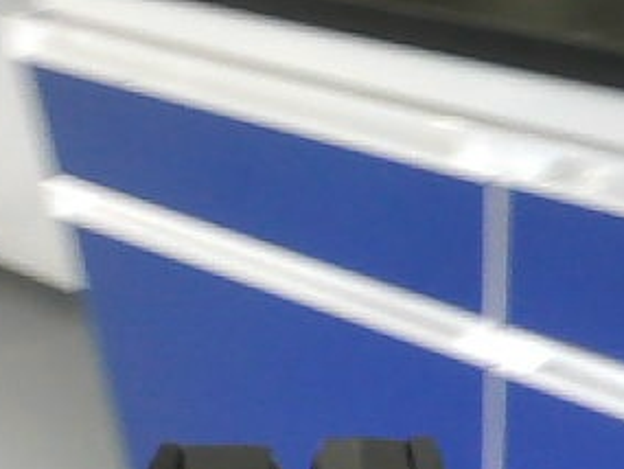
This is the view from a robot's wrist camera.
From where the picture was taken, the spot at pixel [235, 261] is about 30.9in away.
In camera coordinates, the spot at pixel [443, 257] has a depth of 26.5in.
Between the spot at pixel [487, 356] and the spot at pixel [235, 261], the distance is 7.9in.
In camera coordinates, the spot at pixel [528, 110] has a depth of 22.3in.
Between the spot at pixel [474, 123] and the spot at pixel [108, 58], the object deeper in the scene is the spot at pixel [108, 58].
The range from the camera to the spot at pixel [487, 356] is 27.4in.
Between the spot at pixel [474, 123] and the spot at pixel [108, 58], the distance is 10.8in.
